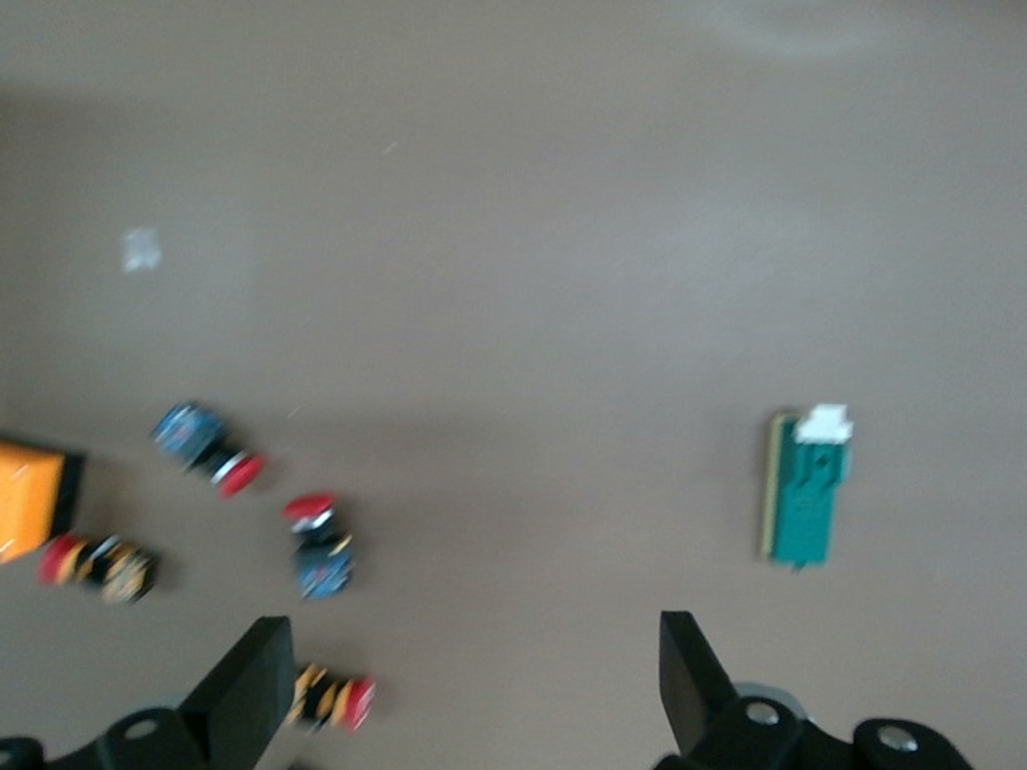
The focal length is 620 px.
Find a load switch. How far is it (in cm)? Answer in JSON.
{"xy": [806, 485], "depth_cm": 48.7}
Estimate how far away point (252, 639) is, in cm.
13.6
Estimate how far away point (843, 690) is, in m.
0.543
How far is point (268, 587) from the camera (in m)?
0.521
